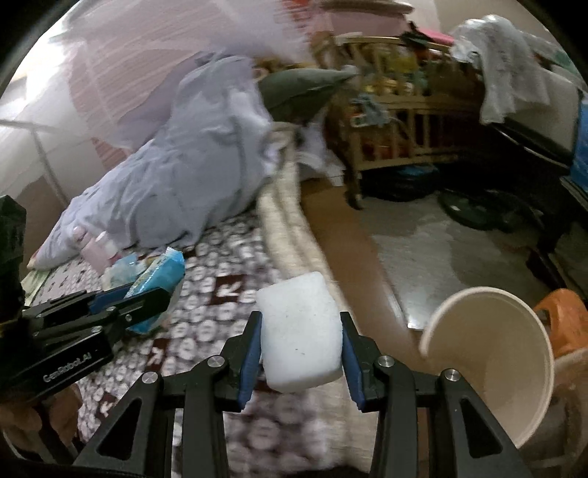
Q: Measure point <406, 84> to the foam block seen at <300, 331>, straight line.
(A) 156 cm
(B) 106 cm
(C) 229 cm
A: B
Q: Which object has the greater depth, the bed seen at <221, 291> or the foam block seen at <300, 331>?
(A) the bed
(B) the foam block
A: A
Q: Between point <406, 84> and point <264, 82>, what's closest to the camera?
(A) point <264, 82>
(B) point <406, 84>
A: A
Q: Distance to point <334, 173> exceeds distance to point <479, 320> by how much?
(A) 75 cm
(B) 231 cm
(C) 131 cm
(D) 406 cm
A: A
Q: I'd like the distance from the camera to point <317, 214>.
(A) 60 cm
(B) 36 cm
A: B
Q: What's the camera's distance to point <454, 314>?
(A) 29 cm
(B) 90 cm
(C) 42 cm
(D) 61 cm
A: A
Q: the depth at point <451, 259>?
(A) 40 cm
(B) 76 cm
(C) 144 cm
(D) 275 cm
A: B
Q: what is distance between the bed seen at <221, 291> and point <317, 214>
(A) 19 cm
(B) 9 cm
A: A
